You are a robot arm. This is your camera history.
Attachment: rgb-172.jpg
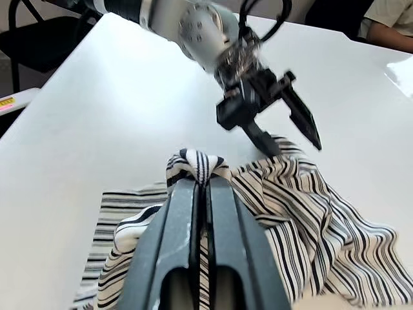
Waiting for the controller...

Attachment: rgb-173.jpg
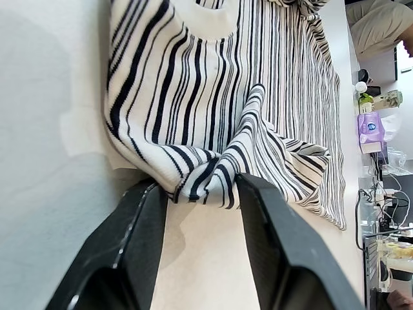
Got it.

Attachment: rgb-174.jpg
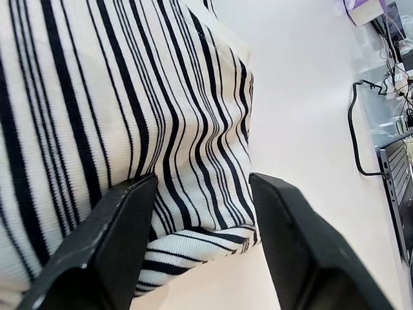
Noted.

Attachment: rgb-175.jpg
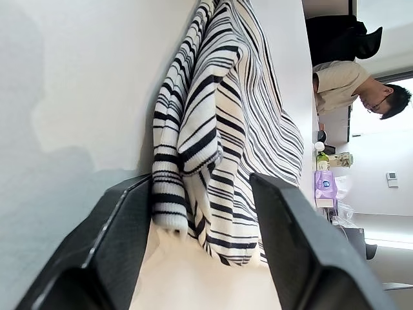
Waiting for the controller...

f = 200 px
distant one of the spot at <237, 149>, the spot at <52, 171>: the spot at <237, 149>
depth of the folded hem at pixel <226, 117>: 12.2 centimetres
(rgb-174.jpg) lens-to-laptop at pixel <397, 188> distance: 36.5 centimetres
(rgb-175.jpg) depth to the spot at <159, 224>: 8.9 centimetres
